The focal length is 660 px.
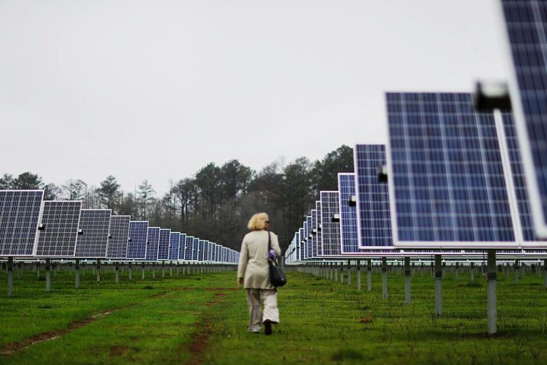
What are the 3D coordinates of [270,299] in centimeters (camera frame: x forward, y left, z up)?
(1381, 6, -247)

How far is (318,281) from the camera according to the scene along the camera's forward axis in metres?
48.3

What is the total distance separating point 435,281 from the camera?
1702 centimetres

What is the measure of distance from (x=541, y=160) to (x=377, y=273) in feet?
231

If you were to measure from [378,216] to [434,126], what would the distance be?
729 centimetres

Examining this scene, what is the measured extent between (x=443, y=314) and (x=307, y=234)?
3805 cm

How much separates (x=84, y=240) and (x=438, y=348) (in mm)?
36927

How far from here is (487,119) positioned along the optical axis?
15.1m

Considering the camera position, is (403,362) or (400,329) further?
(400,329)

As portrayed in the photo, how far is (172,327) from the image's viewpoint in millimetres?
15120

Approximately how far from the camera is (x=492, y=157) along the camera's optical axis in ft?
46.9

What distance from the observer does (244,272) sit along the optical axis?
46.6 ft

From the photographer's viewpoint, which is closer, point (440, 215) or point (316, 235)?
point (440, 215)

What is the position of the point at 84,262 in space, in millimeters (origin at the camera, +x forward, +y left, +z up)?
(59724, 17196, -7324)

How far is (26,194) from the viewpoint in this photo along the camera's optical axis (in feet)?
104

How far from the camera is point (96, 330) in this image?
1456 cm

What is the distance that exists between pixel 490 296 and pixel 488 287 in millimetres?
231

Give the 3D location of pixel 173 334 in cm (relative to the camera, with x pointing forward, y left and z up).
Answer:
(1360, 207, -316)

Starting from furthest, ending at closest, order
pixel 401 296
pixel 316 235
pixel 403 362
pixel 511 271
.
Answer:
pixel 511 271 > pixel 316 235 > pixel 401 296 > pixel 403 362

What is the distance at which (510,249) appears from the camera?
1317 cm

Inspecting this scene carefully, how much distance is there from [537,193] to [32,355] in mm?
8249

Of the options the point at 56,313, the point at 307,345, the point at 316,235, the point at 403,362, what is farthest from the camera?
the point at 316,235

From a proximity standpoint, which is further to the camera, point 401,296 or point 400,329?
point 401,296
